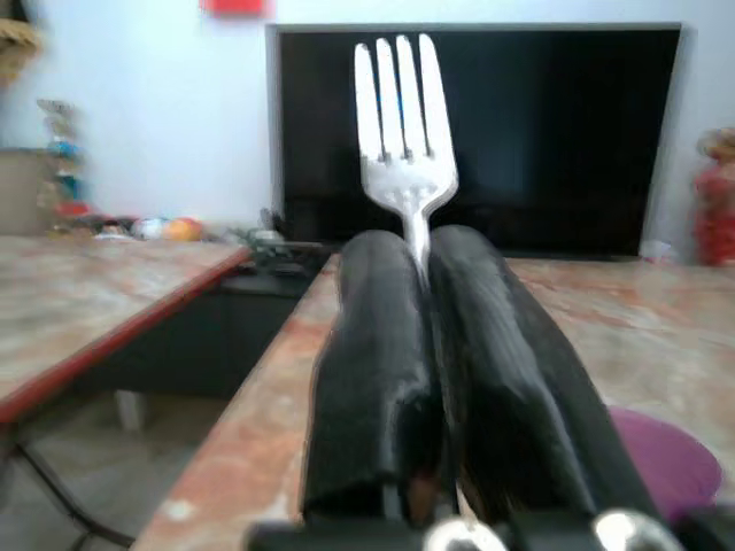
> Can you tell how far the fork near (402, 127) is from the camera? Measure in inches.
4.8 in.
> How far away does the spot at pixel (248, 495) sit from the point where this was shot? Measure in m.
0.333 m.
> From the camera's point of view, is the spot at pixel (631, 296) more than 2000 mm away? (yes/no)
No.
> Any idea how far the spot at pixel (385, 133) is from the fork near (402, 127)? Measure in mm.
5 mm.
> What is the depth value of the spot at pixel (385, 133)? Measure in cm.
12.1 cm.
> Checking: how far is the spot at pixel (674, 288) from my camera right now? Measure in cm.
85.6 cm.
